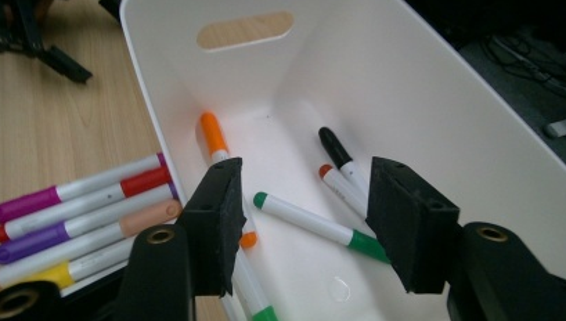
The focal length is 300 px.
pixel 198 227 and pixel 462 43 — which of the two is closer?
pixel 198 227

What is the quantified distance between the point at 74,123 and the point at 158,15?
0.16m

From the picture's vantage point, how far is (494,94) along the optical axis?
0.576 ft

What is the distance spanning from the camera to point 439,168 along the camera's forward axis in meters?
0.22

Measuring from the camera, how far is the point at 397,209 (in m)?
0.08

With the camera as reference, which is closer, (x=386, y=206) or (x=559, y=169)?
(x=386, y=206)

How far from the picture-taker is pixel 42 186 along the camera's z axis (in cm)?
25.1

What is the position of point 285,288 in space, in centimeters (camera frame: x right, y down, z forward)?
(0.2, 10.3, 24.2)

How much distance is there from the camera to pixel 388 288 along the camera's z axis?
0.25 meters

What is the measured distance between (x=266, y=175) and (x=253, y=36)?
19.9 centimetres

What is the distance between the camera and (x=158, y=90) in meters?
0.21

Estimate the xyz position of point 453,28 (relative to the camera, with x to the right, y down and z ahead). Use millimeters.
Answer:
(858, -667, 1510)

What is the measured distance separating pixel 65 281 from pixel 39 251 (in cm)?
3.3

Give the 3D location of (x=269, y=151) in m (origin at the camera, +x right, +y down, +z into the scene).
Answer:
(-0.014, -0.009, 0.301)

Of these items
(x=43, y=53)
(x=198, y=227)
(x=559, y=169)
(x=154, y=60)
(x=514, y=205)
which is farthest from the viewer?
(x=43, y=53)

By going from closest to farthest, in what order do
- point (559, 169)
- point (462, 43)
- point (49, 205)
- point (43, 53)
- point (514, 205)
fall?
point (559, 169) → point (514, 205) → point (49, 205) → point (43, 53) → point (462, 43)

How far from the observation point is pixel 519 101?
1468 millimetres

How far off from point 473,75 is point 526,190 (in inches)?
2.90

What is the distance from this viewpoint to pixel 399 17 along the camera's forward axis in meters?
0.21

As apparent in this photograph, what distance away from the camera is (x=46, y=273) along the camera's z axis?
209 mm

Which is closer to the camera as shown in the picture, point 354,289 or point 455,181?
point 455,181

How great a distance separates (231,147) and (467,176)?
200 millimetres

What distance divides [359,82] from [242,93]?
111 millimetres
